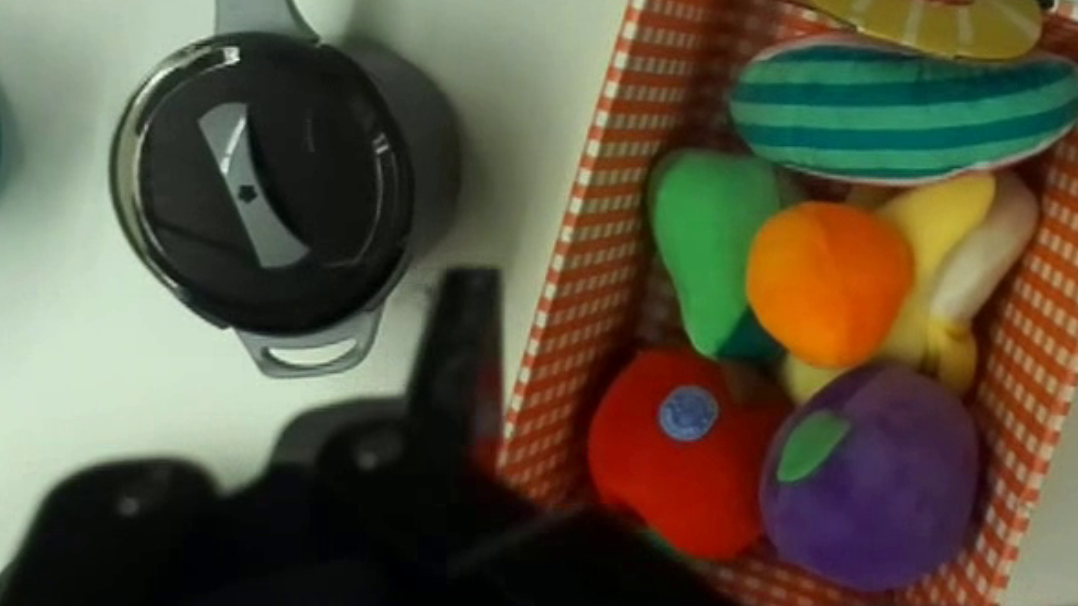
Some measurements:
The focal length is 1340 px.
Operator: Between the purple plushie at <873, 460> and the orange plushie at <833, 268>, which is tinier in actual size?
Robot: orange plushie
Operator: Looking through the camera, how would the purple plushie at <873, 460> have to move, left/right, up/down and forward/back, to end up at the green plushie at <718, 194>? Report lengths in cm. Round it.
Robot: left: 5, up: 8 and forward: 5
Operator: The red plushie at <678, 436> stays where it is. Does the purple plushie at <873, 460> need to be moved left or right to reach it?
Robot: left
Operator: Is the green plushie at <718, 194> located up or down from the red plushie at <678, 436>, as seen in the picture?
Robot: up
Operator: To get to the orange plushie at <833, 268>, what vertical direction in the photo does the purple plushie at <873, 460> need to move in?
Robot: up
